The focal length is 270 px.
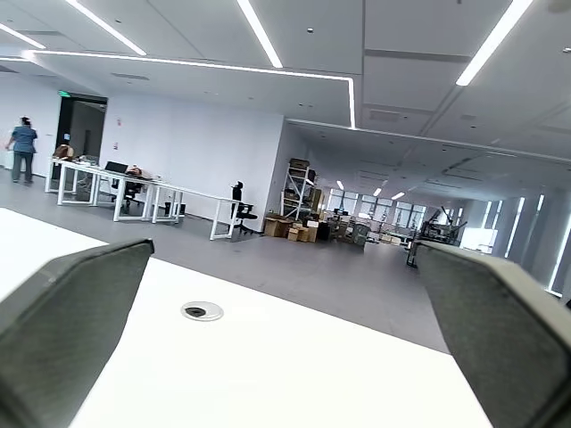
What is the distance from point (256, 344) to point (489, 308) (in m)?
0.303

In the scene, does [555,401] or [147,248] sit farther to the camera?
[147,248]

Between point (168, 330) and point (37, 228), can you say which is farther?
point (37, 228)

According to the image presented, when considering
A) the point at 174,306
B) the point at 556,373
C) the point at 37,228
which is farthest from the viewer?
the point at 37,228

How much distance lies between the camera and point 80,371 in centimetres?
6.4

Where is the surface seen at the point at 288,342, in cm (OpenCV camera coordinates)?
(0.5, 14.6, 34.8)

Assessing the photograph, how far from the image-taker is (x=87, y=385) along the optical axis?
6.7cm

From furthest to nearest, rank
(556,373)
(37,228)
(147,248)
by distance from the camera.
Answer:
(37,228), (147,248), (556,373)

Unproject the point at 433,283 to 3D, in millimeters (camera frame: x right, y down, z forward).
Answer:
(47, 17, 86)

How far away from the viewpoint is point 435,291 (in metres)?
0.085

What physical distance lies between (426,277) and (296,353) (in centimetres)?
27.5

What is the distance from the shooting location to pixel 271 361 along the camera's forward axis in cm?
30.1

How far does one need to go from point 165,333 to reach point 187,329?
26 mm

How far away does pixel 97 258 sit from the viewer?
0.069 m

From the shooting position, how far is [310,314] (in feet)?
1.481

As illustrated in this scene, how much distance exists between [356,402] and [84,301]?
0.279 meters

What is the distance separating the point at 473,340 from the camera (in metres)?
0.068

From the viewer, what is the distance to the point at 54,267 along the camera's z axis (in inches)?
2.40

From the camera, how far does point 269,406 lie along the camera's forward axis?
0.777 ft

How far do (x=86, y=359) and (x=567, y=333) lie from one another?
10.1cm

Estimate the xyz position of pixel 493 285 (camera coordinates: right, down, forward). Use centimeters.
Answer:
(4.6, 1.3, 6.0)

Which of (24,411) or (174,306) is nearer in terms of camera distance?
(24,411)

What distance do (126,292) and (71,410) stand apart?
0.032 meters
